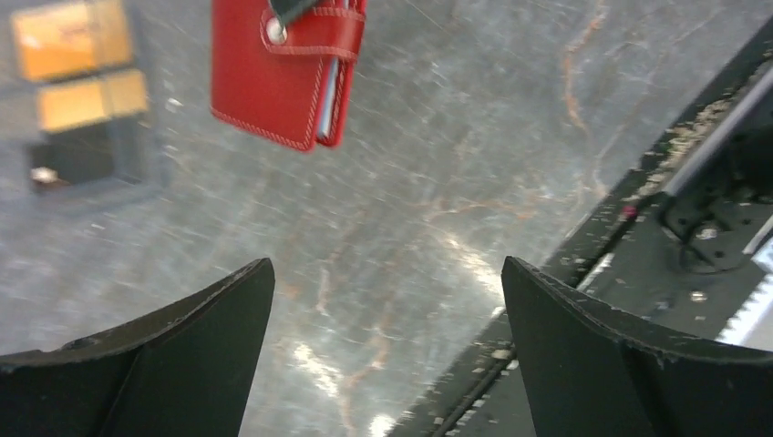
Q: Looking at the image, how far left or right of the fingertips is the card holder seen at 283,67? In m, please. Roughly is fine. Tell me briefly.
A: Probably 0.05 m to the left.
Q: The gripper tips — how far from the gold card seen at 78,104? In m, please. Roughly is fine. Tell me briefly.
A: My estimate: 0.35 m.
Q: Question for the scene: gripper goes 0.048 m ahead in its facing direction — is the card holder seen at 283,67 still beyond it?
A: Yes.
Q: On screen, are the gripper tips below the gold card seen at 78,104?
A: Yes.
